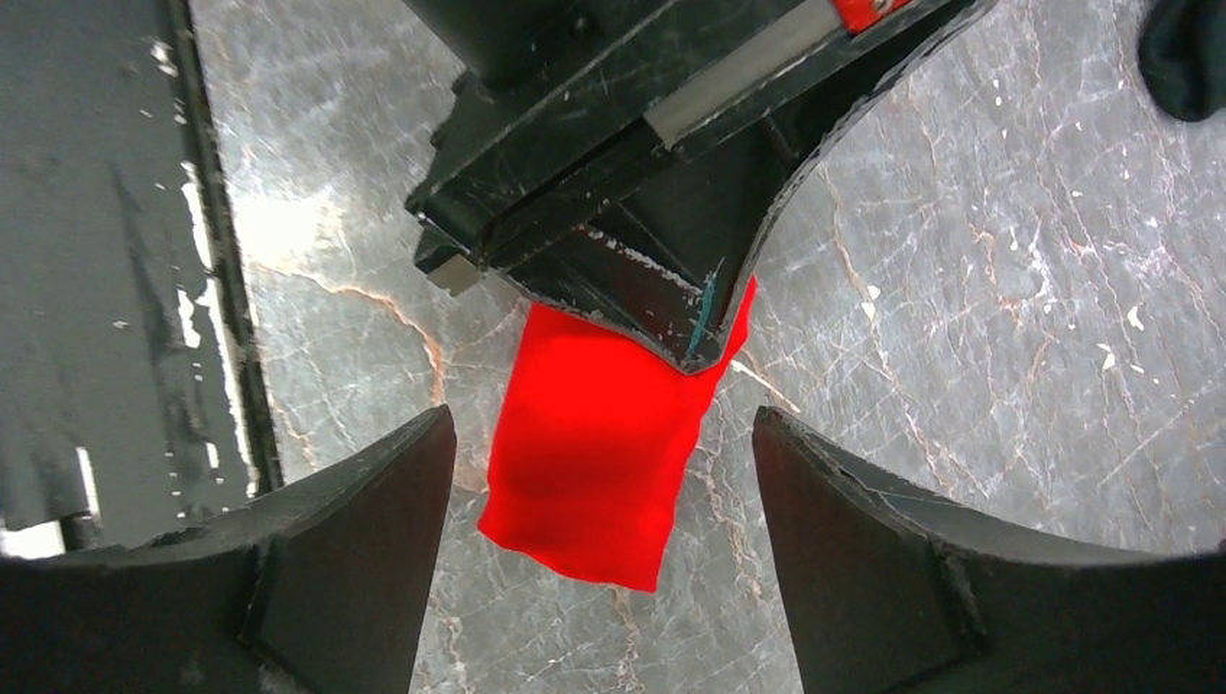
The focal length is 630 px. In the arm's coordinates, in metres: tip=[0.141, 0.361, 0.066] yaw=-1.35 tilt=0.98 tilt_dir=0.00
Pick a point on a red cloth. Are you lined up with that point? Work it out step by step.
Red cloth: pixel (602, 408)
Spot straight below the gripper: (580, 414)
Error right in the image ~ 0.007 m
Error up in the image ~ 0.002 m
Image right, in the arm's axes = (cos(yaw), sin(yaw)) = (cos(-1.35), sin(-1.35)) = (0.219, -0.976)
Image up, in the arm's axes = (-sin(yaw), cos(yaw)) = (0.976, 0.219)
Move = error right * image right + error up * image up = 0.007 * (0.219, -0.976) + 0.002 * (0.976, 0.219) = (0.003, -0.006) m
Goal = tip + move = (0.141, 0.361) + (0.003, -0.006) = (0.144, 0.355) m
Distance to move = sqrt(0.003**2 + (-0.006)**2) = 0.007 m
Lined up (within 0.02 m)? 0.007 < 0.02, so yes
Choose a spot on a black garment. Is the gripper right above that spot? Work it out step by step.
Black garment: pixel (1181, 49)
Spot straight below the gripper: (580, 414)
Error right in the image ~ 0.276 m
Error up in the image ~ 0.154 m
Image right, in the arm's axes = (cos(yaw), sin(yaw)) = (cos(-1.35), sin(-1.35)) = (0.219, -0.976)
Image up, in the arm's axes = (-sin(yaw), cos(yaw)) = (0.976, 0.219)
Move = error right * image right + error up * image up = 0.276 * (0.219, -0.976) + 0.154 * (0.976, 0.219) = (0.211, -0.236) m
Goal = tip + move = (0.141, 0.361) + (0.211, -0.236) = (0.352, 0.125) m
Distance to move = sqrt(0.211**2 + (-0.236)**2) = 0.317 m
Lined up (within 0.02 m)? 0.317 >= 0.02, so no
